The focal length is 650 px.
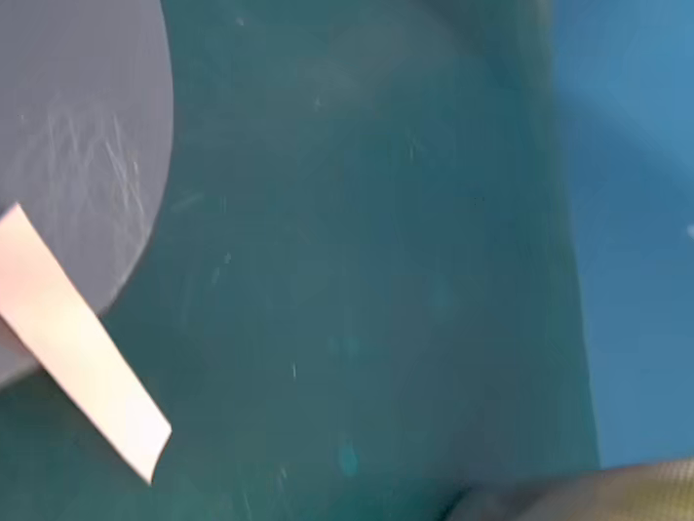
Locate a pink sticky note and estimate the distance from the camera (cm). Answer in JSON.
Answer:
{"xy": [61, 341], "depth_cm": 15.7}

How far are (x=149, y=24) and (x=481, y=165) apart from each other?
0.239 meters

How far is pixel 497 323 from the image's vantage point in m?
0.376

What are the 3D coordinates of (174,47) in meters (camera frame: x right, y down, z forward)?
(-0.055, -0.060, 0.225)

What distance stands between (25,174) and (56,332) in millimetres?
36

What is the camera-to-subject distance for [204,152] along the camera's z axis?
22.4cm

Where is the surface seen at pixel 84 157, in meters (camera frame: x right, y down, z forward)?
(-0.067, -0.023, 0.176)

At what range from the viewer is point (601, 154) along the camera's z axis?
599 mm

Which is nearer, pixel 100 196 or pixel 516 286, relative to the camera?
pixel 100 196

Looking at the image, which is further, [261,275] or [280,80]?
[280,80]

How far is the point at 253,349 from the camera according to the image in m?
0.222

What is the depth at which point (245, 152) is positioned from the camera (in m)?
0.240

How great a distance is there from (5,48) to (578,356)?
41.1 centimetres

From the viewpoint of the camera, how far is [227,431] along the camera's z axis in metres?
0.205

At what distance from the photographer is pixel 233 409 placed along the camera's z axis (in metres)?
0.209

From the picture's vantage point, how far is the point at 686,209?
1.806 feet

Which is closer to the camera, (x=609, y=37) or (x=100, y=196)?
(x=100, y=196)

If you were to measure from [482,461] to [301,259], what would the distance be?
0.511 feet
